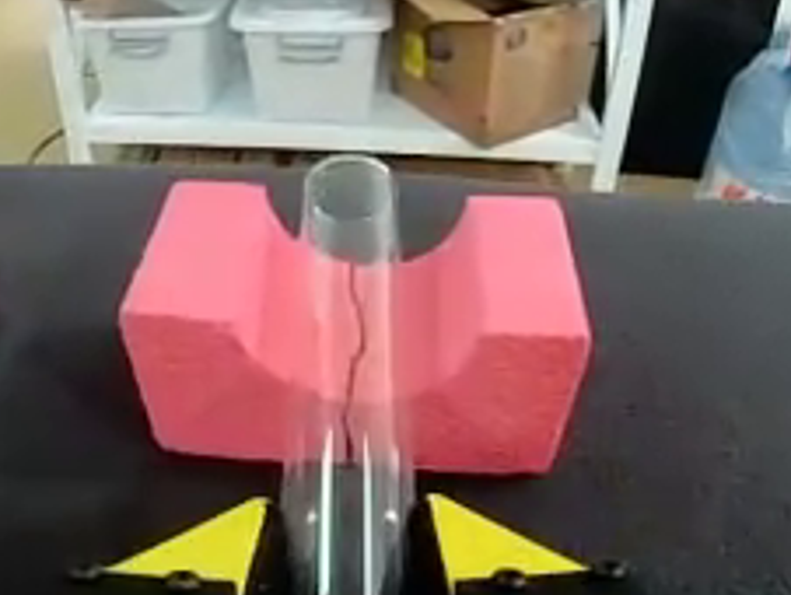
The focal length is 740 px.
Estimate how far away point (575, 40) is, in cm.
140.2
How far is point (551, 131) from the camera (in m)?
1.500
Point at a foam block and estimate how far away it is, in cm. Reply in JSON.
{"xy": [484, 341], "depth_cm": 11.9}
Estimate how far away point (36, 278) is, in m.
0.181
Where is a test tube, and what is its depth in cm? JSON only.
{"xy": [344, 435], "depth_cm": 11.3}
